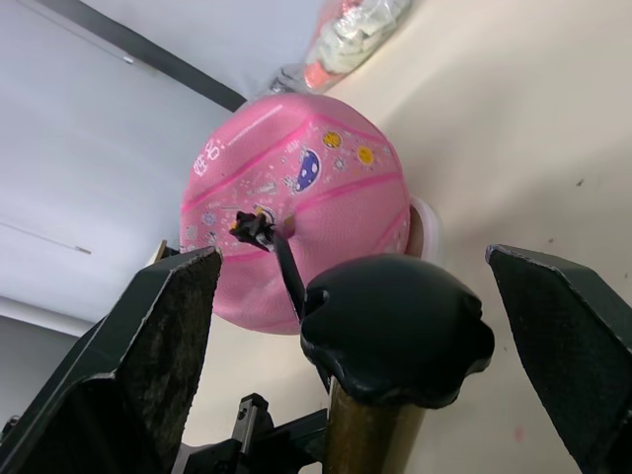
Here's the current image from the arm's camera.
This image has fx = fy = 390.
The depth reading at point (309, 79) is 62 centimetres.
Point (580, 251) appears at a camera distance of 17 centimetres.
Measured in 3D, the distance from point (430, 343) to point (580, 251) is 14 centimetres.
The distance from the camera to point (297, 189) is 21 centimetres.
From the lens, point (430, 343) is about 7 centimetres away.
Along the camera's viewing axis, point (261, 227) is 21 centimetres out.
